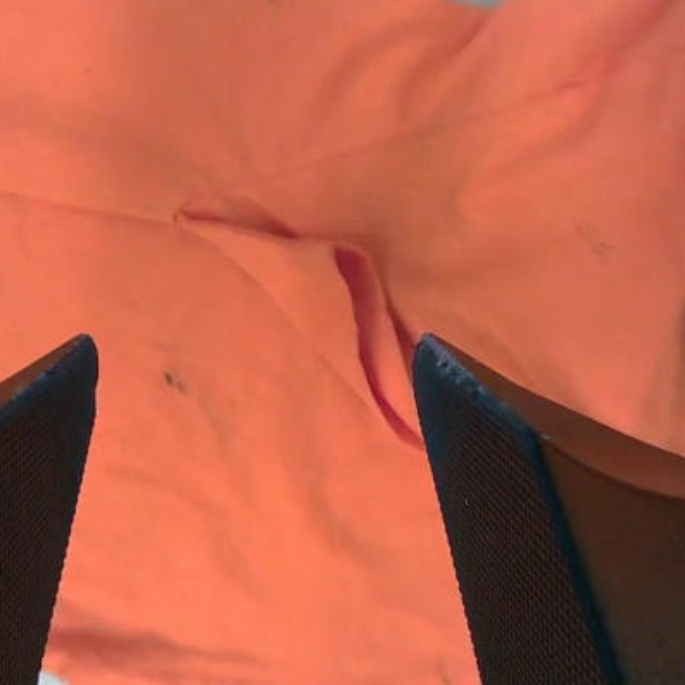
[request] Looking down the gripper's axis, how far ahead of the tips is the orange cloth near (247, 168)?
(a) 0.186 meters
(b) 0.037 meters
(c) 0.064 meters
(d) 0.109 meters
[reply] (d)
